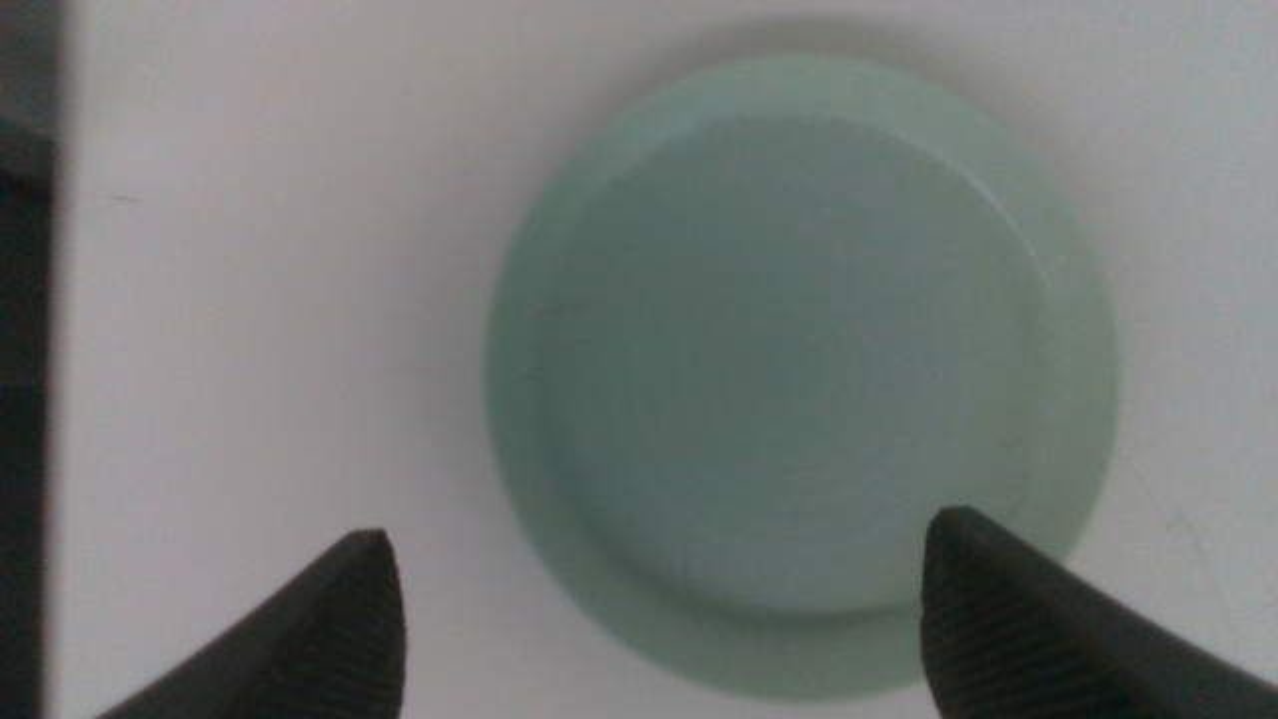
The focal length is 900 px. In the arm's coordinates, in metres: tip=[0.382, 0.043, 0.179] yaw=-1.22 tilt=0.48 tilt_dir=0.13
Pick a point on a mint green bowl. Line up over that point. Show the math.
Mint green bowl: pixel (801, 340)
Going straight down, the gripper lands at: (601, 521)
Offset right in the image ≈ 0.063 m
Offset up in the image ≈ 0.053 m
Image right, in the arm's axes = (cos(yaw), sin(yaw)) = (cos(-1.22), sin(-1.22)) = (0.344, -0.939)
Image up, in the arm's axes = (-sin(yaw), cos(yaw)) = (0.939, 0.344)
Move = offset right · image right + offset up · image up = 0.063 · (0.344, -0.939) + 0.053 · (0.939, 0.344) = (0.071, -0.041) m
Target = tip + move = (0.382, 0.043) + (0.071, -0.041) = (0.453, 0.002) m
Length of the move = √(0.071² + (-0.041)²) = 0.082 m
Lined up already (within 0.02 m)? 0.082 ≥ 0.02, so no
